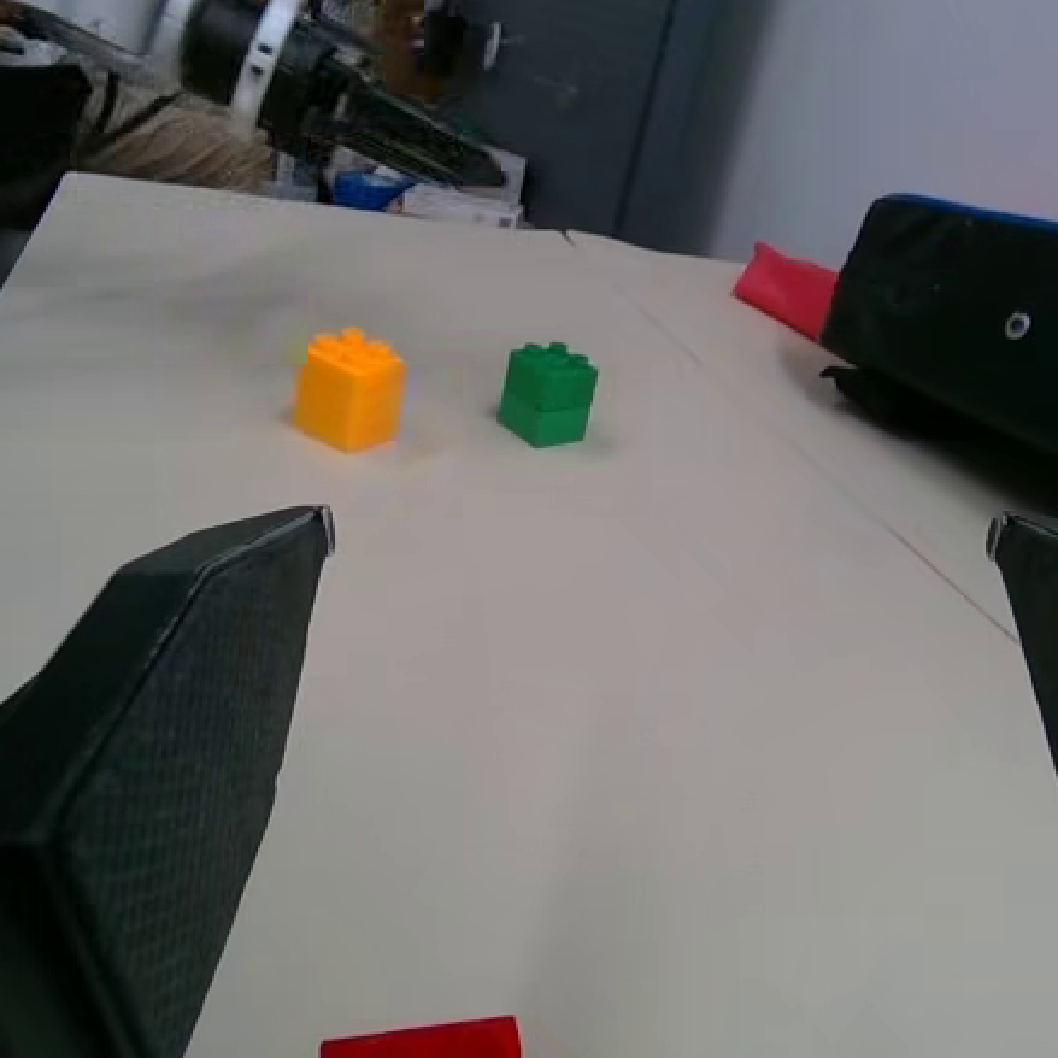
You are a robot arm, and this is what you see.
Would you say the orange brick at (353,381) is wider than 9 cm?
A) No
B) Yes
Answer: A
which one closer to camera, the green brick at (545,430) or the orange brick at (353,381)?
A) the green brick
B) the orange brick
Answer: B
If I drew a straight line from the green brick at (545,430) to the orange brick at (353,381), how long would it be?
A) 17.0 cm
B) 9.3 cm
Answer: B
